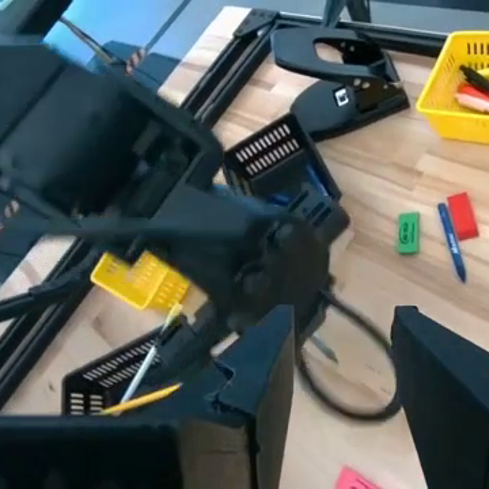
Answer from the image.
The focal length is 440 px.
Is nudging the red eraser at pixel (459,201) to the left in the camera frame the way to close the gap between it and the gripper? Yes
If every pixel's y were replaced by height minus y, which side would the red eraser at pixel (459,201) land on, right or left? Right
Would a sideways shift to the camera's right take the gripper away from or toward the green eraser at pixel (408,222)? Toward
